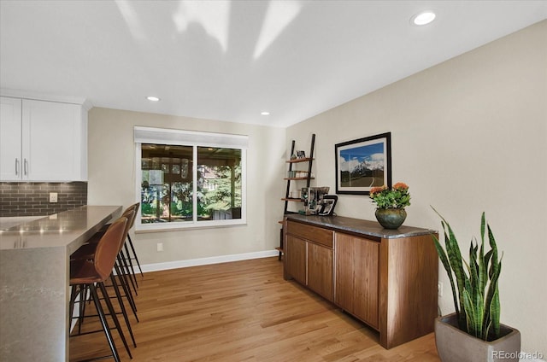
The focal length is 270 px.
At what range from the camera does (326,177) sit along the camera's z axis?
3.89 m

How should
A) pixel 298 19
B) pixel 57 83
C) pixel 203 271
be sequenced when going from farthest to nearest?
pixel 203 271 > pixel 57 83 > pixel 298 19

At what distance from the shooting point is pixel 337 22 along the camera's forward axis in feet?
6.01

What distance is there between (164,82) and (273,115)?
5.73 feet

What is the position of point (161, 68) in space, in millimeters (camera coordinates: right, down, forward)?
(-1042, -1042, 2533)

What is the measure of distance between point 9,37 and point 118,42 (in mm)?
756

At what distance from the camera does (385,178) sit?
116 inches

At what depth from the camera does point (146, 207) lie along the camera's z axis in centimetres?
405

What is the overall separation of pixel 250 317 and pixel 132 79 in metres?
2.65

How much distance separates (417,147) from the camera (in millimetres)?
2617

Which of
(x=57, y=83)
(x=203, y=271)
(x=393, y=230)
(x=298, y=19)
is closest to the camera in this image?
(x=298, y=19)

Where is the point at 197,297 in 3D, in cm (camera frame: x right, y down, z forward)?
(-86, 130, 306)

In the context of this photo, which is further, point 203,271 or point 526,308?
point 203,271

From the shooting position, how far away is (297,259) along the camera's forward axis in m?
3.40

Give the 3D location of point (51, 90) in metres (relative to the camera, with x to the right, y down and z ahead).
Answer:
(-2.52, -1.04, 3.11)

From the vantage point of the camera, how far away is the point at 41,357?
1249 millimetres

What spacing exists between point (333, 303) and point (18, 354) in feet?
7.76

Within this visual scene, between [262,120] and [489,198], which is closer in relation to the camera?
[489,198]

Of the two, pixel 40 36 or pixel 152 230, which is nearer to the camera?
pixel 40 36

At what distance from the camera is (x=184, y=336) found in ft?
7.46

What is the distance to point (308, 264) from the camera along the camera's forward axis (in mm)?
3148

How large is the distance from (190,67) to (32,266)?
1.93 meters

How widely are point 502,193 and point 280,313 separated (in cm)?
213
